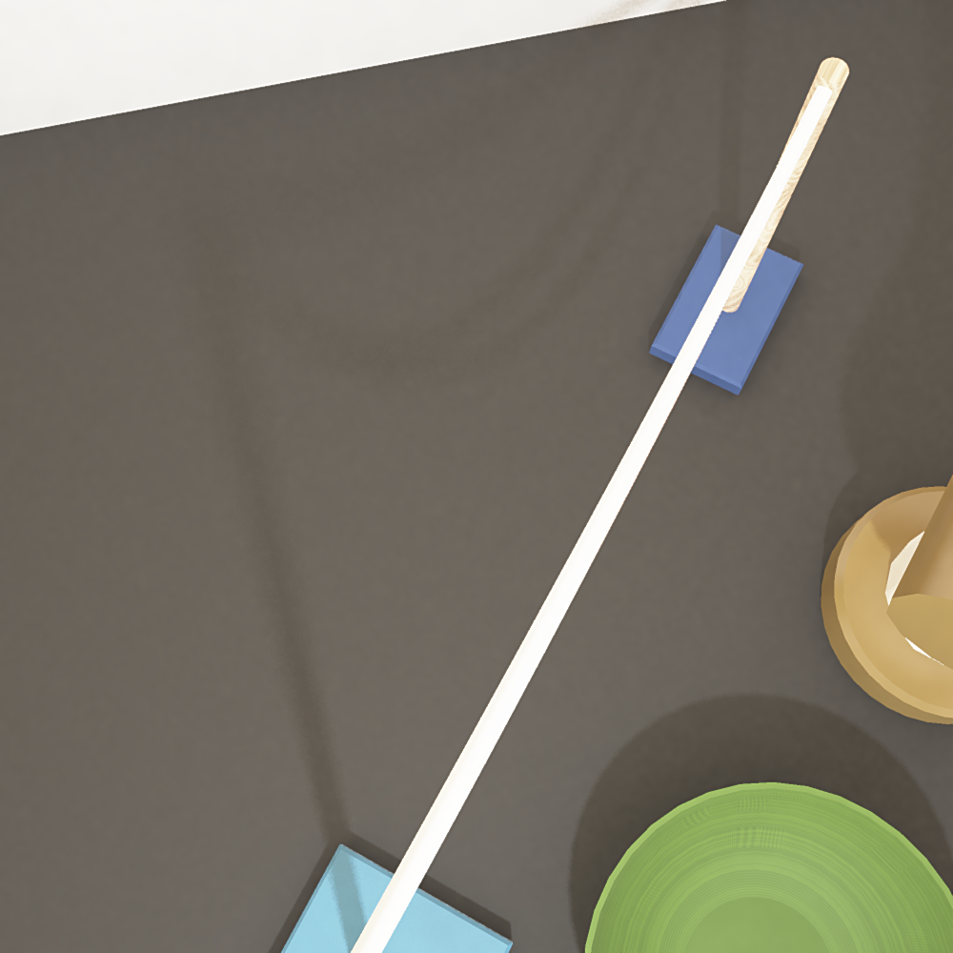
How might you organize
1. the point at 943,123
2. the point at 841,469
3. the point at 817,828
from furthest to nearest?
the point at 943,123 > the point at 841,469 > the point at 817,828

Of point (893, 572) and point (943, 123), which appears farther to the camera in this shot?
point (943, 123)

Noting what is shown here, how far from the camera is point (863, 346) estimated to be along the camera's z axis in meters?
0.729

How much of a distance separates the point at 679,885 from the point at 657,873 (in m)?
0.019

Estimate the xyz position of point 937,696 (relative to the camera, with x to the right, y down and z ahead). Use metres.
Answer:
(0.252, 0.120, 0.627)

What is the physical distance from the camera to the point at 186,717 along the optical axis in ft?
2.170

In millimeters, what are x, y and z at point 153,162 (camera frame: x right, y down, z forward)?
(-217, -212, 774)

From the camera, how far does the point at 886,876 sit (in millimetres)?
604

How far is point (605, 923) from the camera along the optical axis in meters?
0.588

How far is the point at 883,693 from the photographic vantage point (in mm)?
640

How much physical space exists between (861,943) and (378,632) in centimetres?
31.3

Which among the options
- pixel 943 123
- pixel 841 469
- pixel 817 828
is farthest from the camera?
pixel 943 123

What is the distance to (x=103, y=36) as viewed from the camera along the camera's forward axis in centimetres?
71.6

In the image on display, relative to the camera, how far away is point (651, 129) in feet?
2.557

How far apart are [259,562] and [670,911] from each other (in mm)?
305

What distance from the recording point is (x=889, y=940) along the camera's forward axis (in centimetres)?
60.6

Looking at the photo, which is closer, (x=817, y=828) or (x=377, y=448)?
(x=817, y=828)

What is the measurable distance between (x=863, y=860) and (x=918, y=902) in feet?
0.106

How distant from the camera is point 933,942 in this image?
1.933ft

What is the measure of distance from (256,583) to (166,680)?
76mm

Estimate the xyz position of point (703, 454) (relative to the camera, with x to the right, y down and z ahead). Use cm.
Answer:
(14.0, -1.4, 70.8)

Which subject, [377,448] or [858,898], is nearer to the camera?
[858,898]

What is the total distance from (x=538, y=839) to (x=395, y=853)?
0.264ft
